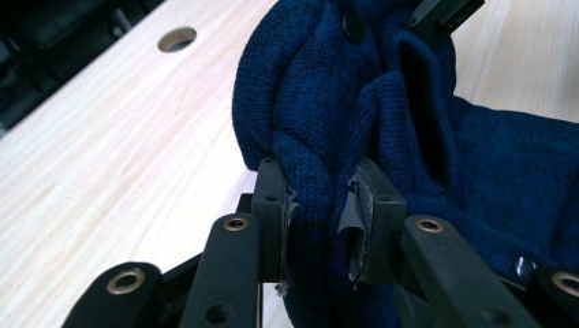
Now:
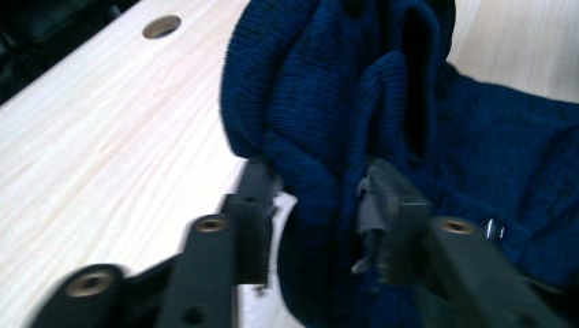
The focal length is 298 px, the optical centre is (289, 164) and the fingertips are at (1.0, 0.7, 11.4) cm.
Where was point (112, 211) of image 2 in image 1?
[140, 237]
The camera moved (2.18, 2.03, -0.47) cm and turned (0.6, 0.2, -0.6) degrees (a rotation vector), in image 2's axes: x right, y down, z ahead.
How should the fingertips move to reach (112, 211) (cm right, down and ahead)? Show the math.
Same point in image 1: (140, 237)
Lens distortion: small
With the camera's turn undone = (140, 237) rotated by (-0.6, -0.2, 0.6) degrees = (138, 239)
Shift in y = 239 − 211 = 28 px
Pixels from centre = 239 − 164 = 75 px
Depth = (focal length × move down − pixels from centre × move ahead) ÷ shift = (298 × 2.03 − 75 × (-0.47)) ÷ 28 = (604.94 − (-35.25)) ÷ 28 = 640.19 ÷ 28 = 22.9 cm
Right of the camera ≈ -13.8 cm
Down from the camera ≈ 3.6 cm
From the fingertips = (right, down, depth) − fingertips = (-13.8, 3.6, 22.9) − (1.0, 0.7, 11.4) = (-14.8, 2.9, 11.5) cm
Would the fingertips close on that exact spot? no
